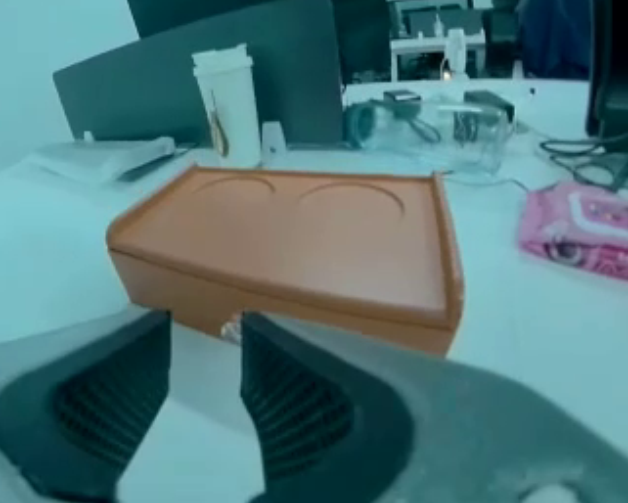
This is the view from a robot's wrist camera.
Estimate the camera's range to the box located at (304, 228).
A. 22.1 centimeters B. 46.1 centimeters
A

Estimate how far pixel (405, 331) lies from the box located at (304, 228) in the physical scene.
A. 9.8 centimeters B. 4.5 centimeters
A

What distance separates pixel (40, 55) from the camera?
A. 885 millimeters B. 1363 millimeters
A

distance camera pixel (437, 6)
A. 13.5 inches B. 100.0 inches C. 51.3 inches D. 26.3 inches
B

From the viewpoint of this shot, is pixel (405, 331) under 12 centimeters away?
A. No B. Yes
A

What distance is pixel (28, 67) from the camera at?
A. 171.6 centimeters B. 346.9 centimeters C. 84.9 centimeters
C

